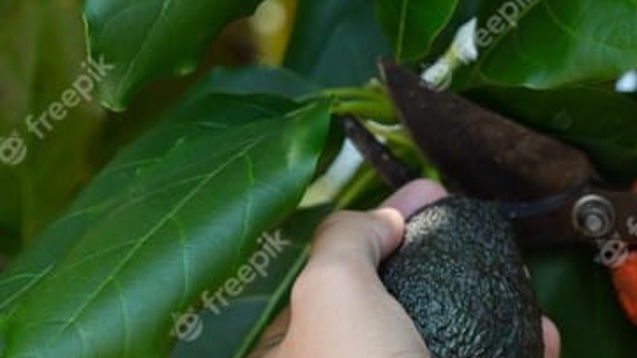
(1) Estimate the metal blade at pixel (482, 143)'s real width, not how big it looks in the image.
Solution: 1.0 inches
